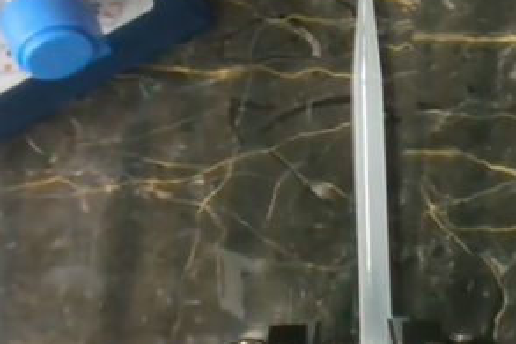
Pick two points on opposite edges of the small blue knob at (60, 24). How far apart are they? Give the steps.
Real size ≈ 2.2 cm
Opposite edges: (10, 50), (91, 10)
Apparent size = √((91 − 10)² + (50 − 10)²) = 90 px
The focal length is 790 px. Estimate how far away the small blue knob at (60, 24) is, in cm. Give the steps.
Depth = focal length × real size ÷ apparent size = 790 × 2.2 ÷ 90 = 19.3 cm
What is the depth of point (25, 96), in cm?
23.6
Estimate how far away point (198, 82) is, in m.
0.28
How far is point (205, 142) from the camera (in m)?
0.28
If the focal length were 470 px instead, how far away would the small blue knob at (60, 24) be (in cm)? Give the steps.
Depth = focal length × real size ÷ apparent size = 470 × 2.2 ÷ 90 = 11.5 cm
